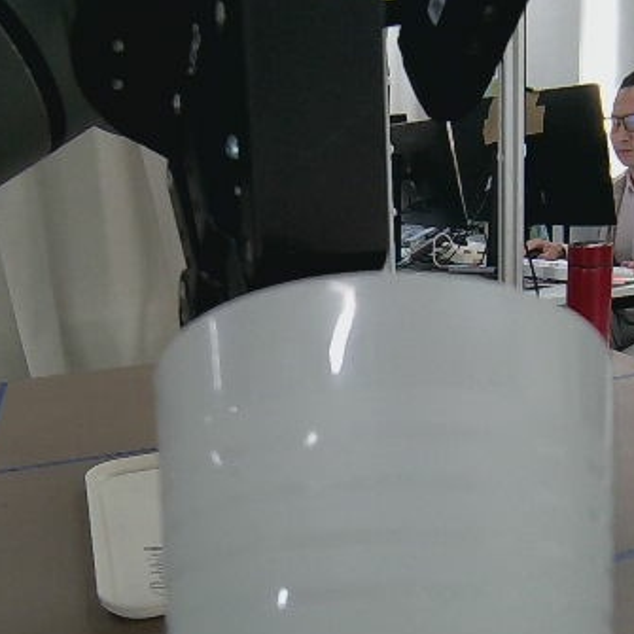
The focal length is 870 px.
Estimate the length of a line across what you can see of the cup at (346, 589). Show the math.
Physical size ≈ 7.6 cm
Opposite edges: (169, 589), (610, 589)
Size in the image = 610 - 169 = 441 px
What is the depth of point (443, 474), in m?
0.134
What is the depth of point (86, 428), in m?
1.003
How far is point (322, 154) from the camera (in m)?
0.194
